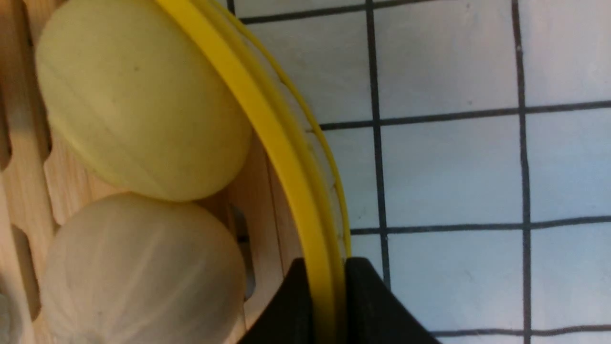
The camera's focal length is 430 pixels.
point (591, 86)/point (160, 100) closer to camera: point (160, 100)
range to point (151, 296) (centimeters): 10.0
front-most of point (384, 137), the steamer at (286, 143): steamer at (286, 143)
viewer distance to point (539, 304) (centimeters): 15.1
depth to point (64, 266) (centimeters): 10.5
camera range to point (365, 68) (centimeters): 14.6
